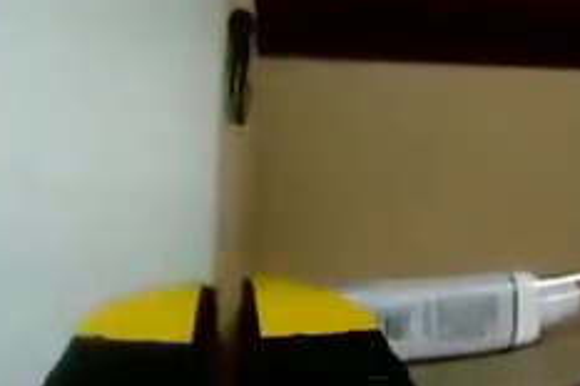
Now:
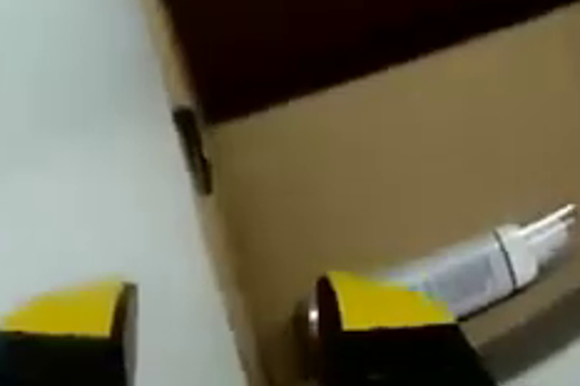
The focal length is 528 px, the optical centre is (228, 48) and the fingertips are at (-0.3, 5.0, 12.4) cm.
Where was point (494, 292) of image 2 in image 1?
[492, 341]
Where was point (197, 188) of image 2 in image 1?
[228, 112]
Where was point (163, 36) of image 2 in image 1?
out of view
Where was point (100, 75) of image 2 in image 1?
out of view
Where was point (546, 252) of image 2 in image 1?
[553, 316]
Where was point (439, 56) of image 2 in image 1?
[505, 71]
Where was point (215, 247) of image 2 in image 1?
[228, 189]
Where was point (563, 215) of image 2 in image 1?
out of view
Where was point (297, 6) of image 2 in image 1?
out of view
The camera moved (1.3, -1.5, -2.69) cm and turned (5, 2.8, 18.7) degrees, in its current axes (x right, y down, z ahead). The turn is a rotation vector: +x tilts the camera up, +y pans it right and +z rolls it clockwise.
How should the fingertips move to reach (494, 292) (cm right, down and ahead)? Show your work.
Match in image 1: (492, 341)
Lens distortion: too large to triangulate
Depth by eye ≈ 16.3 cm
Right of the camera ≈ 9.9 cm
Down from the camera ≈ 9.1 cm
Offset = (right, down, depth) − fingertips = (9.9, 9.1, 16.3) − (-0.3, 5.0, 12.4) = (10.2, 4.1, 3.9) cm
Between the fingers? no
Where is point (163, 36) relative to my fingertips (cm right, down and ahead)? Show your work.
Match in image 1: out of view, so can't triangulate
Depth by eye ≈ 16.7 cm
Right of the camera = (x − centre x) × depth ÷ focal length = (163 − 228) × 16.7 ÷ 528 = -2.1 cm
Down from the camera = (y − centre y) × depth ÷ focal length = (36 − 48) × 16.7 ÷ 528 = -0.4 cm
Offset = (right, down, depth) − fingertips = (-2.1, -0.4, 16.7) − (-0.3, 5.0, 12.4) = (-1.8, -5.4, 4.3) cm
Between the fingers? no
